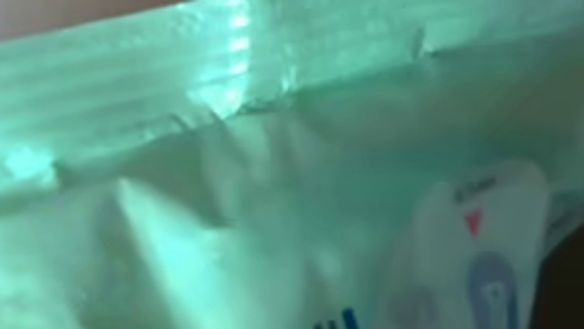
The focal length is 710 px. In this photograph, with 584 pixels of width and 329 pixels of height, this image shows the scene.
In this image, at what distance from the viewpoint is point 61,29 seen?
0.405 ft

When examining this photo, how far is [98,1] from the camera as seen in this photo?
0.447 feet

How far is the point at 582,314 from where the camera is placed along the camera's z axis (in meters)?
0.175

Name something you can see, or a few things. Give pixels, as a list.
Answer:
- wipes [187,252]

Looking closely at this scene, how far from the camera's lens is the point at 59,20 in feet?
0.447
